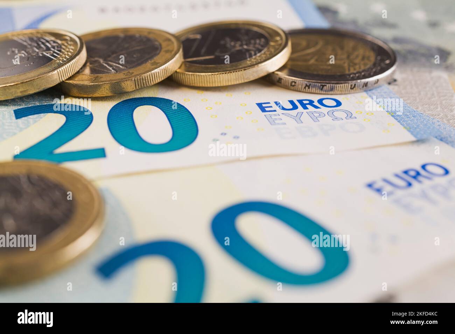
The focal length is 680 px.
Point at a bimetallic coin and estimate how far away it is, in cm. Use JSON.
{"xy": [335, 62], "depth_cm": 13.6}
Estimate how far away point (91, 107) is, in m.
0.125
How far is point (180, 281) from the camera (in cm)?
9.6
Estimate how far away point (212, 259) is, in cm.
9.8
